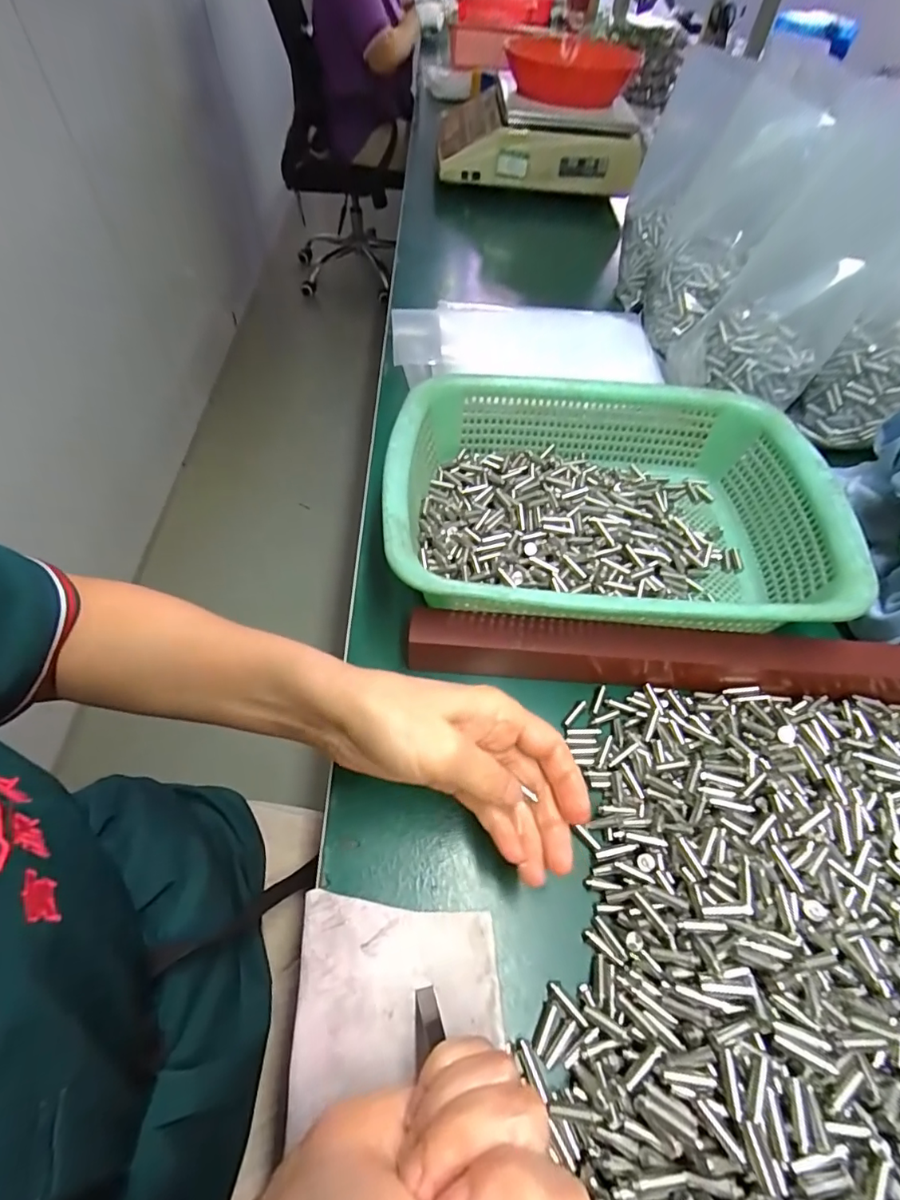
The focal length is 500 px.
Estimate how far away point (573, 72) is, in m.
0.782
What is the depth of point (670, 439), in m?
0.321
